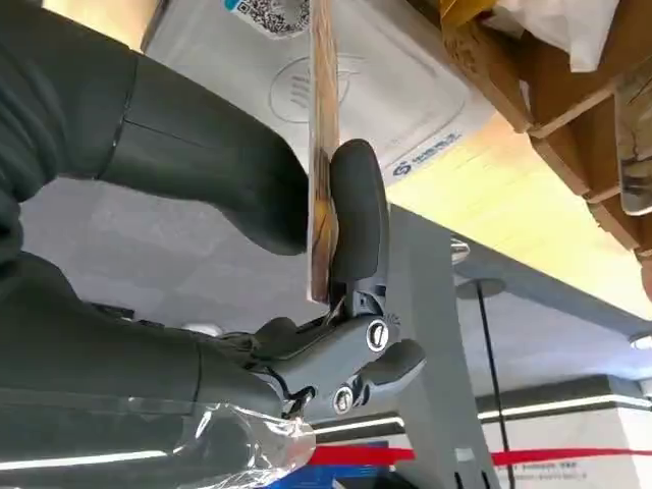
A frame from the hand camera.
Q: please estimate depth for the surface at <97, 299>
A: 2.434m.
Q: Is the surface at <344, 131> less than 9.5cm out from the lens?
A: No.
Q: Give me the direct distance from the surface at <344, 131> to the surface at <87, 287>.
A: 2.489m.
